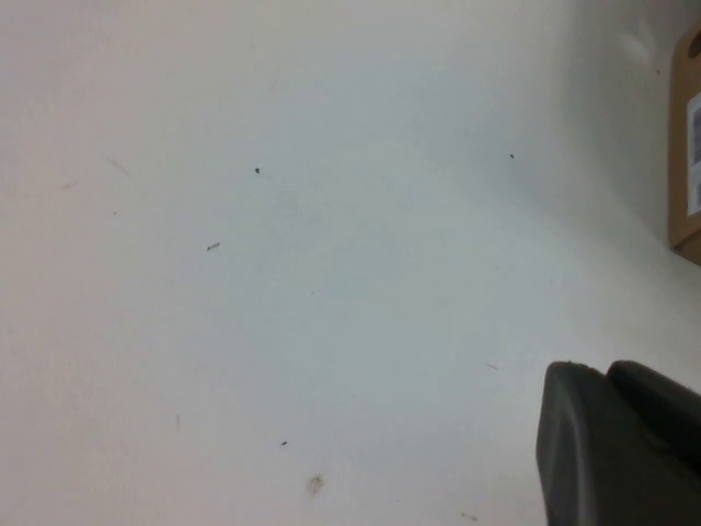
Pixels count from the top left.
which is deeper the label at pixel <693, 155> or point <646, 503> The label at pixel <693, 155>
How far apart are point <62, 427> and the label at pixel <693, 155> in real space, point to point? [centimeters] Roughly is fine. 42 cm
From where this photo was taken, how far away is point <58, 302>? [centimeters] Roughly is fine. 28 cm
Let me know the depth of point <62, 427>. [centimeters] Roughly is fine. 26 cm
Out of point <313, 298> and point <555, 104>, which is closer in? Point <313, 298>
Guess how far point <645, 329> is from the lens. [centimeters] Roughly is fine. 40 cm
